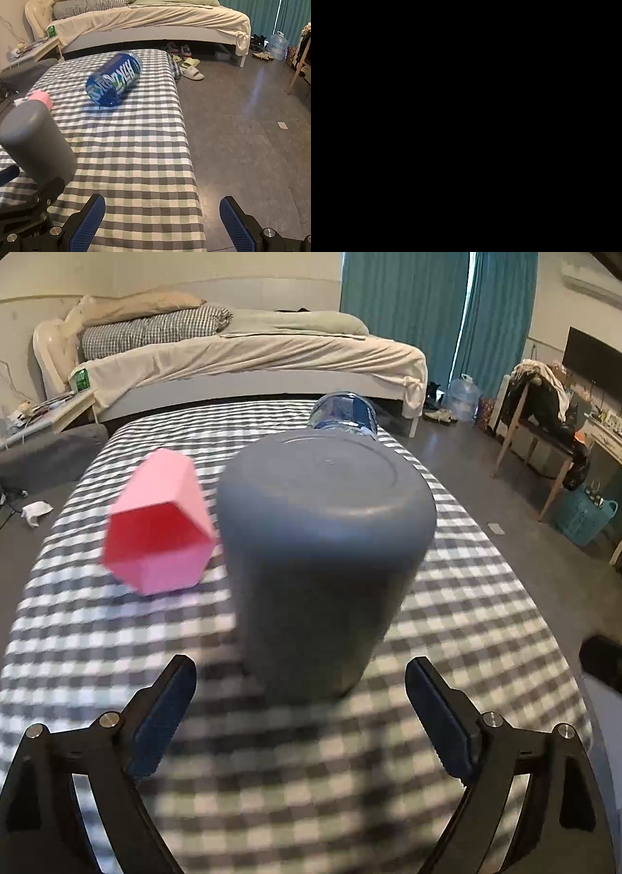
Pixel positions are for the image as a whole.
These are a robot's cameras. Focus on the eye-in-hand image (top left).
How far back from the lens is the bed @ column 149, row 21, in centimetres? 132 centimetres.
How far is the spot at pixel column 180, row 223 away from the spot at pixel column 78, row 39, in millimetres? 1711 millimetres.
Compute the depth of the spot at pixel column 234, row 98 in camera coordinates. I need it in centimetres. 118 centimetres.
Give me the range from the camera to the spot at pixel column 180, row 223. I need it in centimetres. 15 centimetres.
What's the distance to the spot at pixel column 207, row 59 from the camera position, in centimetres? 168 centimetres.
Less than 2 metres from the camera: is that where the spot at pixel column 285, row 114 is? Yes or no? Yes.
